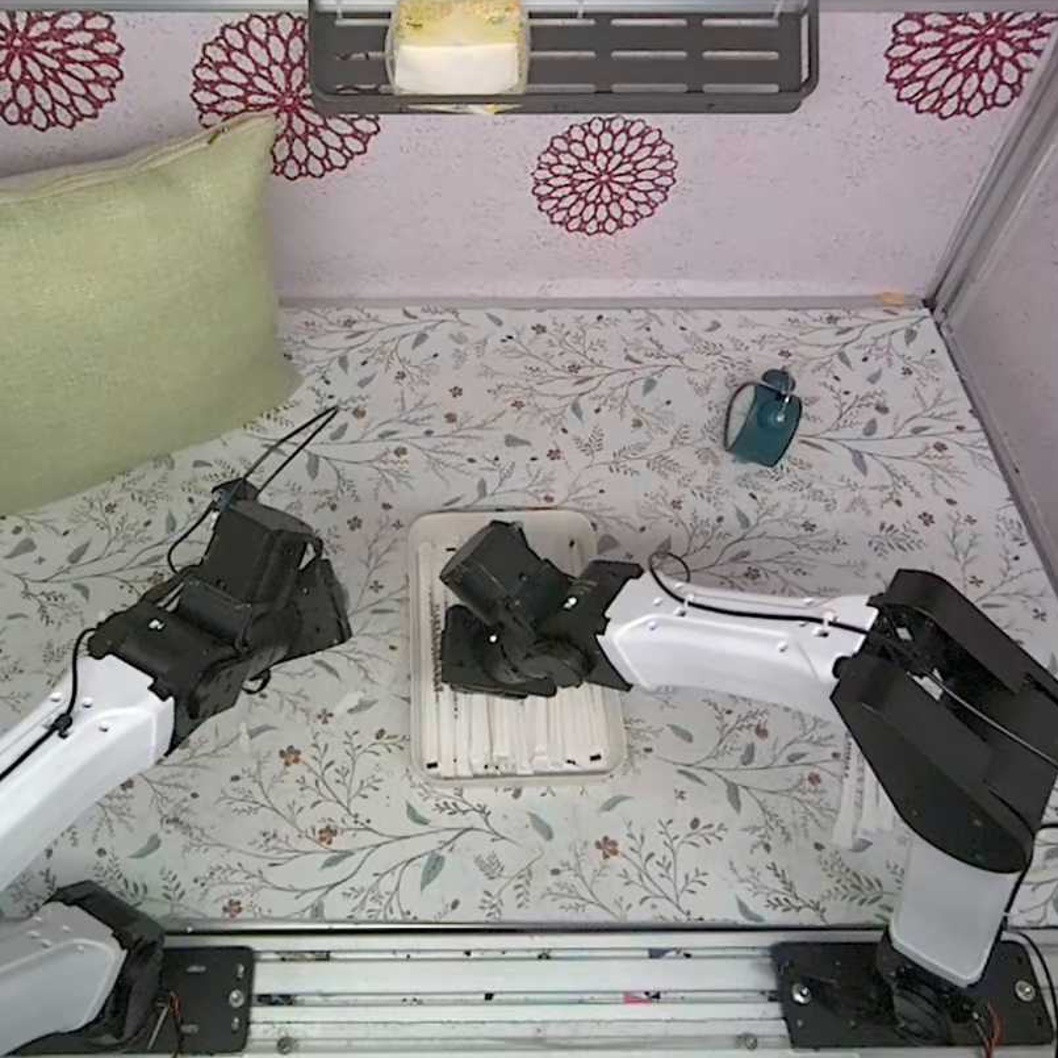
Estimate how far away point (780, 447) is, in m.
1.046
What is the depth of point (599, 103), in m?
0.949
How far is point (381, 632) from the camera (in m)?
0.957
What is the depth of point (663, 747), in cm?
88.5
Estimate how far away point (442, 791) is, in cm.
85.8
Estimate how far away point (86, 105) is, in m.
1.066
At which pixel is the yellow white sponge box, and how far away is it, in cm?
(461, 51), 92.1 cm
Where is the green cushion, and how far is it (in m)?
(118, 309), 0.834 m
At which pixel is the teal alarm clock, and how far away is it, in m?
(774, 409), 1.023 m
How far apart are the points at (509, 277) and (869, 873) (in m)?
0.766
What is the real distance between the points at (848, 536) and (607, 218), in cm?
46.6
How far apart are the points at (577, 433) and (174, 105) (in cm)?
57.6
